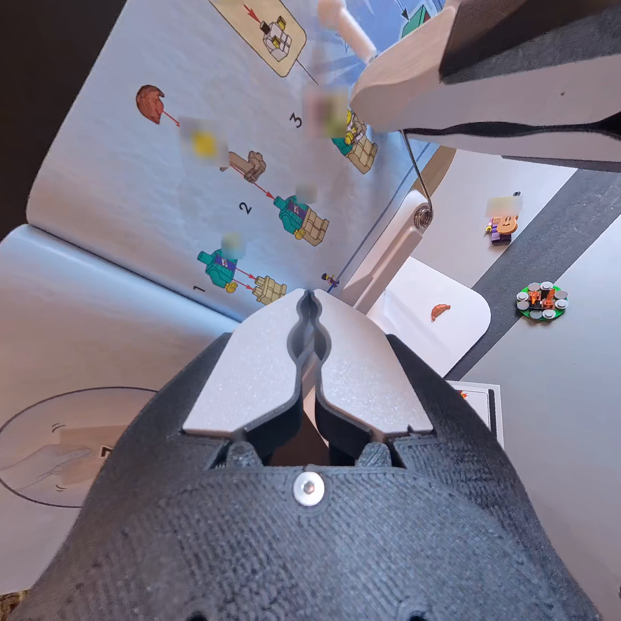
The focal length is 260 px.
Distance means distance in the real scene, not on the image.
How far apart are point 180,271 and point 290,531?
0.314 feet

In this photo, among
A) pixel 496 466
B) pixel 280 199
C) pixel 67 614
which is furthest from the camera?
pixel 280 199

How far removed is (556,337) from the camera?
20.9 cm

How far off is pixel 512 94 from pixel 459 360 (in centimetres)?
22.7

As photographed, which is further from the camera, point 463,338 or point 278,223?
point 463,338

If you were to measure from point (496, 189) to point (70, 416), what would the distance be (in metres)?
0.374

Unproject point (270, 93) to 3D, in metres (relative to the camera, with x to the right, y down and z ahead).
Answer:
(-0.014, -0.077, 0.093)

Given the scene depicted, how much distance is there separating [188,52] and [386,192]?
0.298 feet

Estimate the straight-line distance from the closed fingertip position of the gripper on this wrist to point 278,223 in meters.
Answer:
0.045

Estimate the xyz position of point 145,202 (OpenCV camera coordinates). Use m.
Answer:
(-0.059, -0.038, 0.093)

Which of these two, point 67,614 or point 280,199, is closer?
point 67,614

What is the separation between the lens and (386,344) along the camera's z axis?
0.091 meters

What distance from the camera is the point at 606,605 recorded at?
161 mm

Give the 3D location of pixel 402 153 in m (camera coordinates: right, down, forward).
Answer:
(0.043, -0.074, 0.123)

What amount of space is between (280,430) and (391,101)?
0.346 ft

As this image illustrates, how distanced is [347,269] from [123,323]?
102 millimetres

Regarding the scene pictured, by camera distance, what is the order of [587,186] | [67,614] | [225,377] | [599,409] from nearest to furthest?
1. [67,614]
2. [225,377]
3. [599,409]
4. [587,186]

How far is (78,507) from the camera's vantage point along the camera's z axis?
13.5cm

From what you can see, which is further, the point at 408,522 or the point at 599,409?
the point at 599,409

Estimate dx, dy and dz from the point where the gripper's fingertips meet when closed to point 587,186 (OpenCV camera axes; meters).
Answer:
(0.238, -0.097, 0.079)

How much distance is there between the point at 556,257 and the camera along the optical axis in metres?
0.223

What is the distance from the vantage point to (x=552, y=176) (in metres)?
0.241

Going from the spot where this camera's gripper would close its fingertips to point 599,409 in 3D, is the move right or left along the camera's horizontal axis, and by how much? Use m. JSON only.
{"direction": "right", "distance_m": 0.206}

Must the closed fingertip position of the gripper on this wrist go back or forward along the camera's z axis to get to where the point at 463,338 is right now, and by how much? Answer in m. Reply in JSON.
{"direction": "forward", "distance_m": 0.101}

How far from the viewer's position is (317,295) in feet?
0.389

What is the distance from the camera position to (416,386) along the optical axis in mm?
76

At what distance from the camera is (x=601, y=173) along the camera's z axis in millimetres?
220
